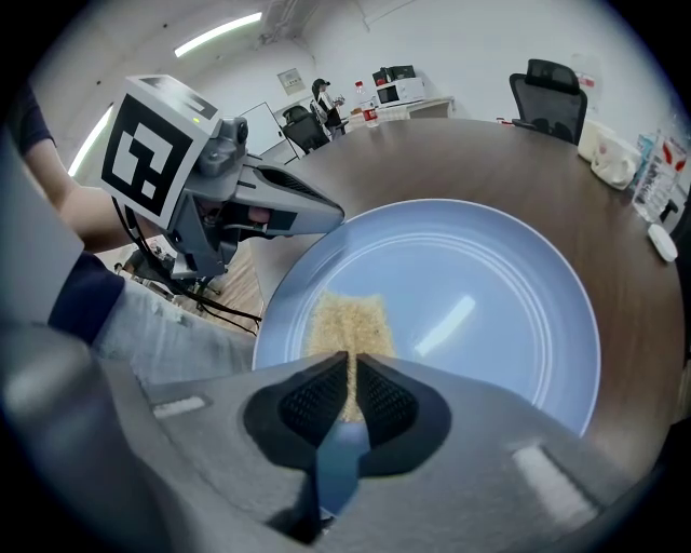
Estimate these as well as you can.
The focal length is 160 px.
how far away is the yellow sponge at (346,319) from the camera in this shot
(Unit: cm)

Around 13 cm.

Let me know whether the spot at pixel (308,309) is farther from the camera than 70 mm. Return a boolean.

true

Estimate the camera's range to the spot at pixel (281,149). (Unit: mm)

That's 3124 mm.

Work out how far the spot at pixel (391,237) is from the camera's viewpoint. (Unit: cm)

Its depth is about 17 cm.

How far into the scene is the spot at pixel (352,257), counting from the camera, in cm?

It's roughly 17 cm from the lens.

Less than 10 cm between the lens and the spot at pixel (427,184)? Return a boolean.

false

